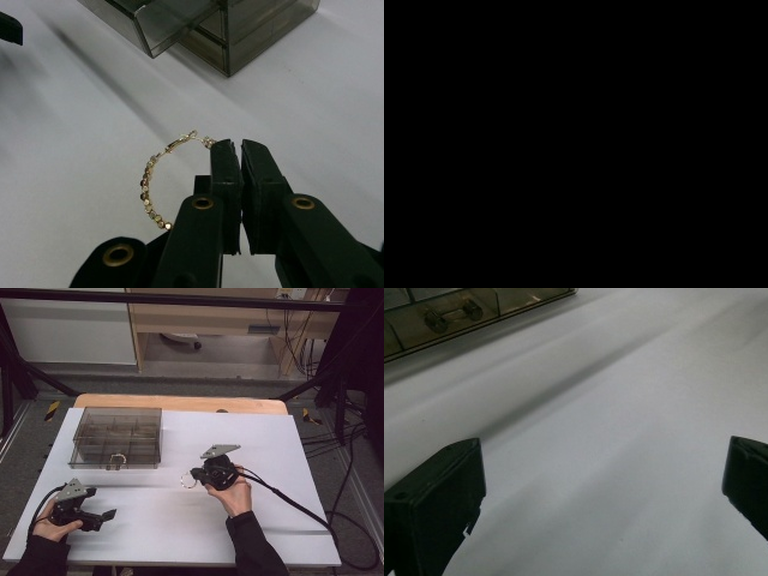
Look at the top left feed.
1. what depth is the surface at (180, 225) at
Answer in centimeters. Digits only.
6.1
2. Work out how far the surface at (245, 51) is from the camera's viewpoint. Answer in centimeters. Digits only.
22.9
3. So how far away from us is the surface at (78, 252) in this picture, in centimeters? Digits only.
18.2
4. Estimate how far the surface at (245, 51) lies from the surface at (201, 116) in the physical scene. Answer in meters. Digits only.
0.071
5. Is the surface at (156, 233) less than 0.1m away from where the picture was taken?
No
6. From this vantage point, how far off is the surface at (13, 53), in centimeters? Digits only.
30.9
